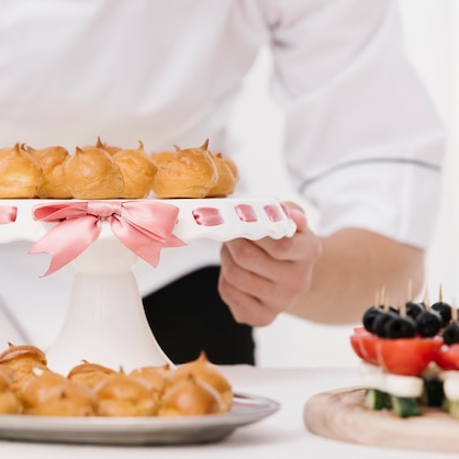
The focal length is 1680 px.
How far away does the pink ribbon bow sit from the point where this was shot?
122 centimetres
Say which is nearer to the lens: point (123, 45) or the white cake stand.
the white cake stand
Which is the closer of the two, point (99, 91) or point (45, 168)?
point (45, 168)
